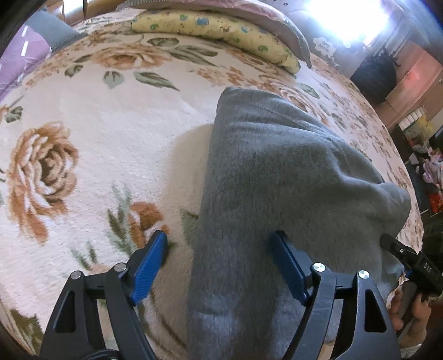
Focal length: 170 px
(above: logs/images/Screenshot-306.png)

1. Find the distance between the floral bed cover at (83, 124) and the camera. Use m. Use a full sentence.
Along the camera's viewing axis, the floral bed cover at (83, 124) is 0.139 m out.
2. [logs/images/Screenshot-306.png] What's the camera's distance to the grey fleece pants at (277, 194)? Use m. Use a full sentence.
The grey fleece pants at (277, 194) are at a depth of 0.115 m.
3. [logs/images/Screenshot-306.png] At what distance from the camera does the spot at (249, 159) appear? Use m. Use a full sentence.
The estimated depth of the spot at (249, 159) from the camera is 0.121 m.
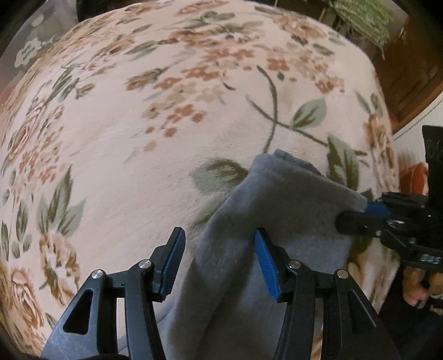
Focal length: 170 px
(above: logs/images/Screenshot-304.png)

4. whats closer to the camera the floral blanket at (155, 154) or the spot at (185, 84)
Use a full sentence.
Weighing the floral blanket at (155, 154) against the spot at (185, 84) for camera distance, the nearer is the floral blanket at (155, 154).
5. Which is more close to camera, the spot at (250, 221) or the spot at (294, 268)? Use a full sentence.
Measured from the camera, the closer of the spot at (250, 221) and the spot at (294, 268) is the spot at (294, 268).
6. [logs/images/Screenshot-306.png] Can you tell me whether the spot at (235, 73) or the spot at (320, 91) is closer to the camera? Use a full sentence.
The spot at (235, 73) and the spot at (320, 91) differ in depth, and the closer of them is the spot at (235, 73).
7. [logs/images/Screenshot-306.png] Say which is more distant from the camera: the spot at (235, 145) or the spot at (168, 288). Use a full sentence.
Of the pair the spot at (235, 145) and the spot at (168, 288), the one farther out is the spot at (235, 145).
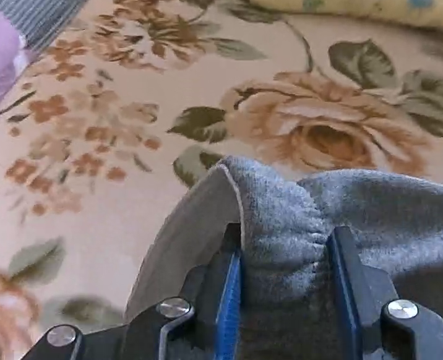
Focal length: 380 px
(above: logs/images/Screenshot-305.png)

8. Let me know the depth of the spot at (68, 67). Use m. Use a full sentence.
Relative to the camera, the spot at (68, 67) sits at a depth of 0.370 m.
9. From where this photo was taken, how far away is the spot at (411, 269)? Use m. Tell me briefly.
The depth of the spot at (411, 269) is 0.116 m.
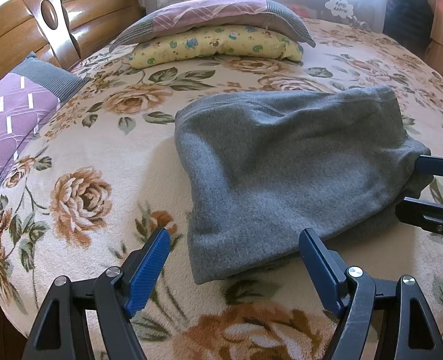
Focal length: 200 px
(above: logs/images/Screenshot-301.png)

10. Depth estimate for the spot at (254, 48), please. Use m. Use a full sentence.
The estimated depth of the spot at (254, 48) from the camera is 0.449 m.
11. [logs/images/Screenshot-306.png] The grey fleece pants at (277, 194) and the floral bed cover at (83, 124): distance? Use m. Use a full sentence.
From the grey fleece pants at (277, 194) to the floral bed cover at (83, 124) it is 0.211 m.
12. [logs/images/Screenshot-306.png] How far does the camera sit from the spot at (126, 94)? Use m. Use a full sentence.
The spot at (126, 94) has a depth from the camera of 0.177 m.
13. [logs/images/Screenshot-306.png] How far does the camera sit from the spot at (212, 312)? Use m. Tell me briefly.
The camera depth at the spot at (212, 312) is 0.085 m.
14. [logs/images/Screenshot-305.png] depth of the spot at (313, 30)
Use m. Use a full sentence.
Relative to the camera, the spot at (313, 30) sits at a depth of 0.411 m.
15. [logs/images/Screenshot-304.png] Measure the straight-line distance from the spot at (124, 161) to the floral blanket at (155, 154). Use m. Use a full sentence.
Measured point to point, the spot at (124, 161) and the floral blanket at (155, 154) are 0.035 m apart.
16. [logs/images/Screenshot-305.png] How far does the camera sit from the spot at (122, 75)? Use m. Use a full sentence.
In camera coordinates, the spot at (122, 75) has a depth of 0.364 m.
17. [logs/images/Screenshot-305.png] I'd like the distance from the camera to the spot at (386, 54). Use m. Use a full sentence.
From where the picture was taken, the spot at (386, 54) is about 0.394 m away.
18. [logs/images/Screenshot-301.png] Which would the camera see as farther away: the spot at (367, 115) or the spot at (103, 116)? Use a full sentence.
Comparing how far the spot at (367, 115) and the spot at (103, 116) are from the camera, the farther is the spot at (103, 116).
